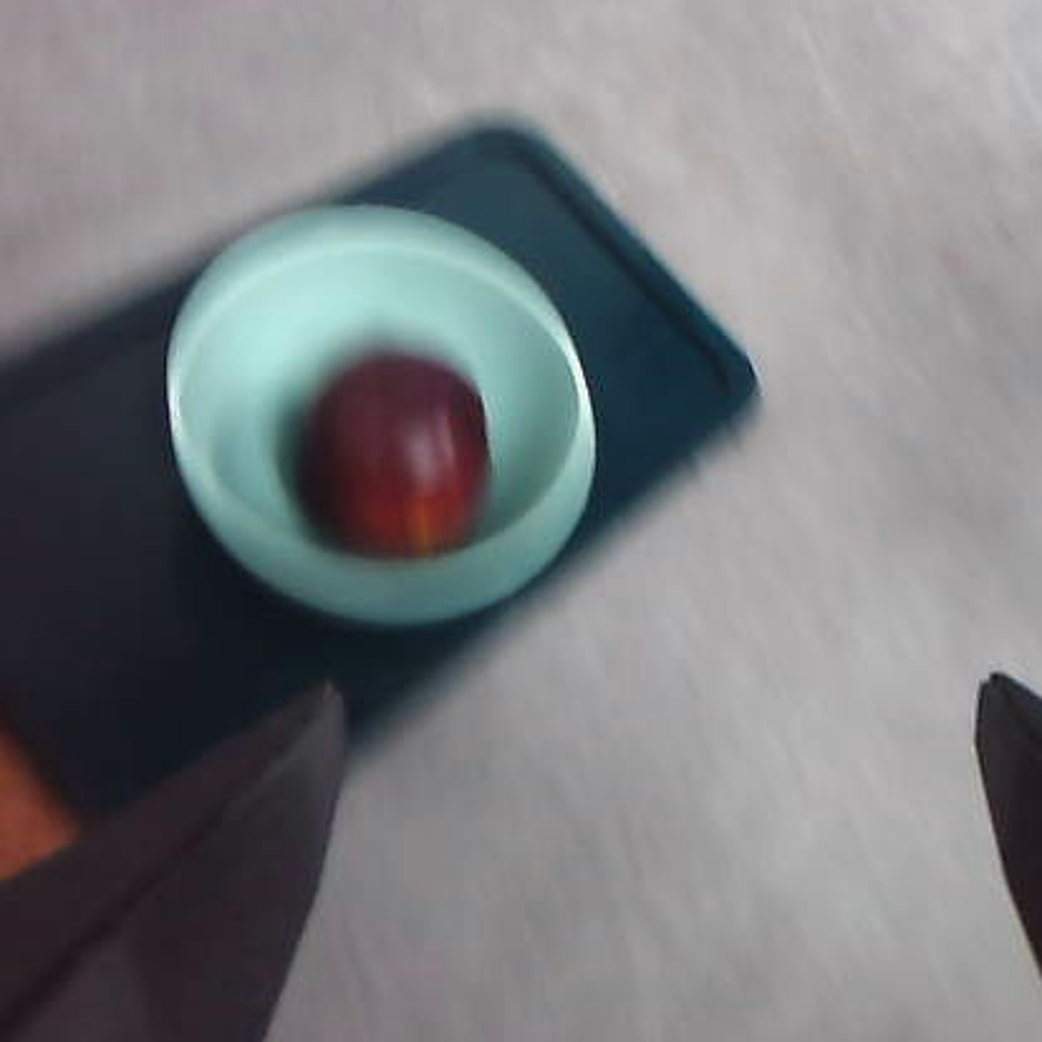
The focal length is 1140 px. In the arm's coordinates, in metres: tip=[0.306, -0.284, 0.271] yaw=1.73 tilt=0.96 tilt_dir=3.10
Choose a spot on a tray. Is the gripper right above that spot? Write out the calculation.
Tray: pixel (26, 510)
Spot straight below the gripper: (429, 1005)
Gap right in the image ≈ -0.136 m
Gap up in the image ≈ 0.127 m
Image right, in the arm's axes = (cos(yaw), sin(yaw)) = (cos(1.73), sin(1.73)) = (-0.159, 0.987)
Image up, in the arm's axes = (-sin(yaw), cos(yaw)) = (-0.987, -0.159)
Move = gap right × image right + gap up × image up = -0.136 × (-0.159, 0.987) + 0.127 × (-0.987, -0.159) = (-0.104, -0.154) m
Target = tip + move = (0.306, -0.284) + (-0.104, -0.154) = (0.202, -0.438) m
Length of the move = √((-0.104)² + (-0.154)²) = 0.186 m
Lined up (within 0.02 m)? 0.186 ≥ 0.02, so no
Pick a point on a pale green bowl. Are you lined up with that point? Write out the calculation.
Pale green bowl: pixel (324, 286)
Spot straight below the gripper: (429, 1005)
Gap right in the image ≈ -0.062 m
Gap up in the image ≈ 0.201 m
Image right, in the arm's axes = (cos(yaw), sin(yaw)) = (cos(1.73), sin(1.73)) = (-0.159, 0.987)
Image up, in the arm's axes = (-sin(yaw), cos(yaw)) = (-0.987, -0.159)
Move = gap right × image right + gap up × image up = -0.062 × (-0.159, 0.987) + 0.201 × (-0.987, -0.159) = (-0.189, -0.093) m
Target = tip + move = (0.306, -0.284) + (-0.189, -0.093) = (0.117, -0.377) m
Length of the move = √((-0.189)² + (-0.093)²) = 0.211 m
Lined up (within 0.02 m)? 0.211 ≥ 0.02, so no
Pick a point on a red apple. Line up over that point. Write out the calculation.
Red apple: pixel (397, 435)
Spot straight below the gripper: (429, 1005)
Gap right in the image ≈ -0.033 m
Gap up in the image ≈ 0.142 m
Image right, in the arm's axes = (cos(yaw), sin(yaw)) = (cos(1.73), sin(1.73)) = (-0.159, 0.987)
Image up, in the arm's axes = (-sin(yaw), cos(yaw)) = (-0.987, -0.159)
Move = gap right × image right + gap up × image up = -0.033 × (-0.159, 0.987) + 0.142 × (-0.987, -0.159) = (-0.135, -0.055) m
Target = tip + move = (0.306, -0.284) + (-0.135, -0.055) = (0.171, -0.339) m
Length of the move = √((-0.135)² + (-0.055)²) = 0.146 m
Already lined up (within 0.02 m)? 0.146 ≥ 0.02, so no
